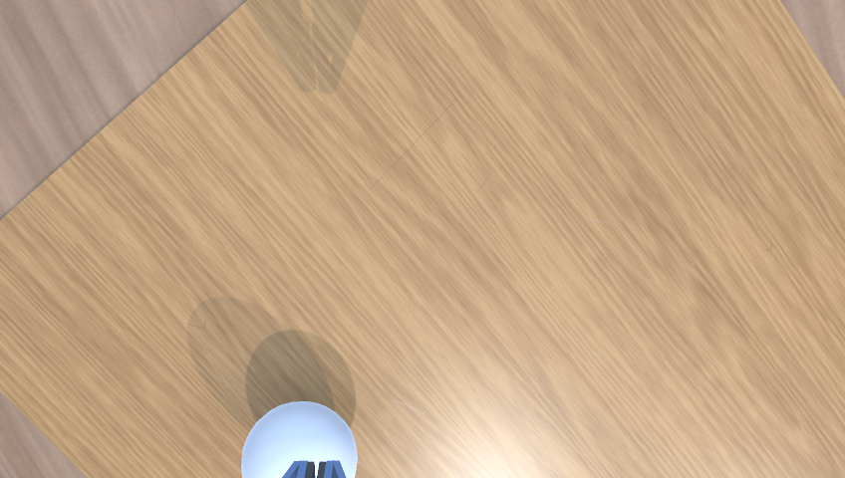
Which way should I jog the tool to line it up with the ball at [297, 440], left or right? left
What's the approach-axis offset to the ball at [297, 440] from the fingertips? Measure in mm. 62 mm
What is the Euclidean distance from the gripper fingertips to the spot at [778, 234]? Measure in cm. 17.6 cm
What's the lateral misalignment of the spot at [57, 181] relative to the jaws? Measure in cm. 9.9 cm to the left
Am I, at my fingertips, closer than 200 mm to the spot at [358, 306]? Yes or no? yes
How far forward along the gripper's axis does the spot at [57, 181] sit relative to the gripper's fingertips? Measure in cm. 10.9 cm
